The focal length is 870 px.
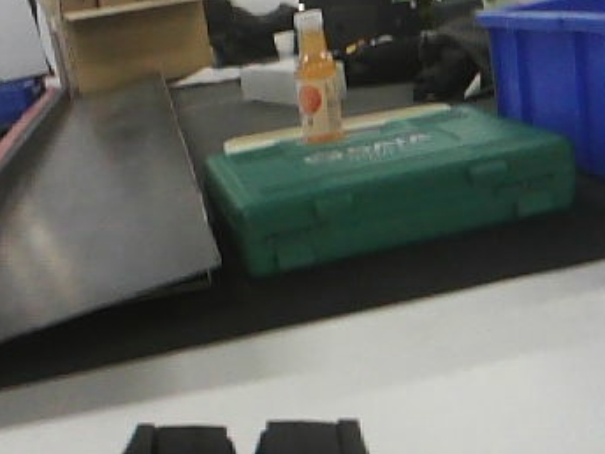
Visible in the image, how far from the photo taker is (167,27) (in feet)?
8.863

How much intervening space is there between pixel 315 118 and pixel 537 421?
771 mm

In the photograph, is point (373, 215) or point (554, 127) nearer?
point (373, 215)

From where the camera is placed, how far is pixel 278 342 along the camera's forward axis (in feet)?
2.565

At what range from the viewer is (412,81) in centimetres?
191.2

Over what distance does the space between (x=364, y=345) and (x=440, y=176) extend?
0.645 feet

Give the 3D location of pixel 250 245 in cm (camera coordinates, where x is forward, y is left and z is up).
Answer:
(81.6, 4.8, -1.8)

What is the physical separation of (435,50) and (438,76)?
0.276 feet

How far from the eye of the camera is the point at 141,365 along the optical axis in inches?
30.65

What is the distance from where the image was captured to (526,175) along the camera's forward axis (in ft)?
2.833

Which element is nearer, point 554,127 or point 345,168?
point 345,168

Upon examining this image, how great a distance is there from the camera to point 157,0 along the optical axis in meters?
2.600

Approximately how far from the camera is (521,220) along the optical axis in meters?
0.885

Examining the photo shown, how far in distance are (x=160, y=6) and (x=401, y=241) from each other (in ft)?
6.617

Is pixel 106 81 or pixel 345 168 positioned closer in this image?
pixel 345 168

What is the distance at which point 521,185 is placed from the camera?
86.4 cm

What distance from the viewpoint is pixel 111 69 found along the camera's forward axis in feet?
8.718

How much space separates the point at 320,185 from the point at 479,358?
0.775ft

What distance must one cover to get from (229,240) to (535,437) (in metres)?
0.457

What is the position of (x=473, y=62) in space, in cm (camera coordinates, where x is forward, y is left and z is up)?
(158.7, -30.3, 29.1)

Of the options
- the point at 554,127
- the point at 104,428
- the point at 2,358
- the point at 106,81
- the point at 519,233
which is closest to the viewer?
the point at 104,428

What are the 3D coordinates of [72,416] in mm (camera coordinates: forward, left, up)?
(697, 187, -155)

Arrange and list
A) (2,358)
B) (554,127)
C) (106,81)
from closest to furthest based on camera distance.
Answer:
(2,358), (554,127), (106,81)
